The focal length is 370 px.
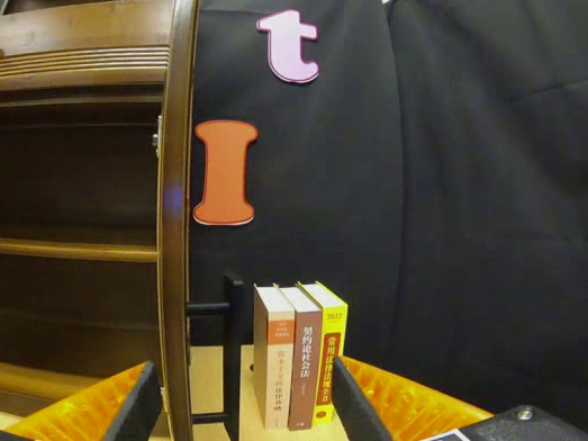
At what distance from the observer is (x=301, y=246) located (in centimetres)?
28.1

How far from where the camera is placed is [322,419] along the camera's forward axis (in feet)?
0.486

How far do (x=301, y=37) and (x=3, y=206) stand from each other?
284 millimetres

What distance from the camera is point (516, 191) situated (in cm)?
21.9

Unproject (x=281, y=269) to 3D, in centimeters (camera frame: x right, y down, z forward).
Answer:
(-0.9, 4.3, 27.8)

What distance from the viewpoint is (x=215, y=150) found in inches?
10.21

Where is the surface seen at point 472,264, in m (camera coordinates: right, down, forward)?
(0.138, 0.040, 0.251)

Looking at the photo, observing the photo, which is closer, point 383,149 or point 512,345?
point 512,345

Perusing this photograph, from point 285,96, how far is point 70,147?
0.171m

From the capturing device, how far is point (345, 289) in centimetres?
28.9

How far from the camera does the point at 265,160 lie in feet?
0.894

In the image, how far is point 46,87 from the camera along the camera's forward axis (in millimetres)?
100

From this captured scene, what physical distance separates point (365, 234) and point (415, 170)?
75 millimetres

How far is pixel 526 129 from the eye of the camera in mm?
209

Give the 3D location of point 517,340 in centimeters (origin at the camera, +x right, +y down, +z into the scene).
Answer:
(16.1, 9.6, 20.6)

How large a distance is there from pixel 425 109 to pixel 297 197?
143 millimetres

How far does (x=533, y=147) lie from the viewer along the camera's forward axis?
0.673ft

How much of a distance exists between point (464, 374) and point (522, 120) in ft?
0.715

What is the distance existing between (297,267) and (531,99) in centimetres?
22.9
